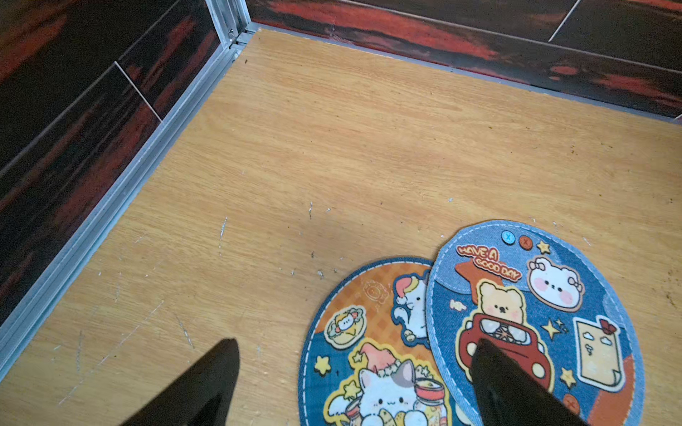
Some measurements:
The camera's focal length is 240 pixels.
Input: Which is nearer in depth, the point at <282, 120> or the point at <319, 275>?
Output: The point at <319, 275> is nearer.
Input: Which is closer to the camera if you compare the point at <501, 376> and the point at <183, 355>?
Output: The point at <501, 376> is closest.
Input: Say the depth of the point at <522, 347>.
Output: Depth: 19.5 cm.
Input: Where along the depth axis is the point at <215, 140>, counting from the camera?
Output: It's 28.5 cm away.
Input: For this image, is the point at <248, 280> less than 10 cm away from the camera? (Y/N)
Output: N
